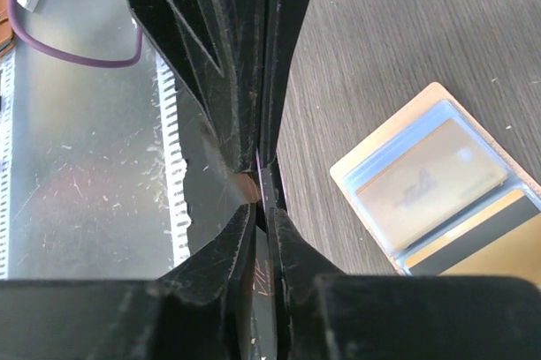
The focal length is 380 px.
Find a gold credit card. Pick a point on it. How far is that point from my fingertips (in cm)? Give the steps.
Where the fingertips would meet: at (259, 213), depth: about 14.9 cm
Gold credit card: at (445, 172), depth: about 25.4 cm
Forward = object depth - fingertip depth = 25.4 - 14.9 = 10.5 cm
Right of the fingertips: about 12.2 cm
Down from the fingertips: about -1.5 cm
Total distance = sqrt(forward^2 + right^2 + down^2) = sqrt(10.5^2 + 12.2^2 + (-1.5)^2) = 16.2 cm
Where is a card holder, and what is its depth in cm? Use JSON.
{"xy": [461, 217], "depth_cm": 24.6}
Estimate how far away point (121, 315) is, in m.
0.032
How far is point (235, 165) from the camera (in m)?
0.138
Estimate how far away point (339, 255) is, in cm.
29.5
